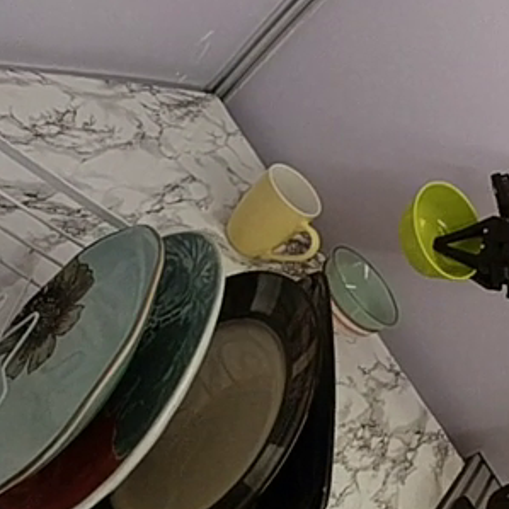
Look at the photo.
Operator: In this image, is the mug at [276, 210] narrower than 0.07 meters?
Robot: No.
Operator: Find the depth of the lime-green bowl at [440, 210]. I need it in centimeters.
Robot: 64.4 centimeters.
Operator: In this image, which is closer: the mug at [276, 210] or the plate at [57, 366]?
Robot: The plate.
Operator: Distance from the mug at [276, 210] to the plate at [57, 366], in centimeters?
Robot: 40.4 centimeters.
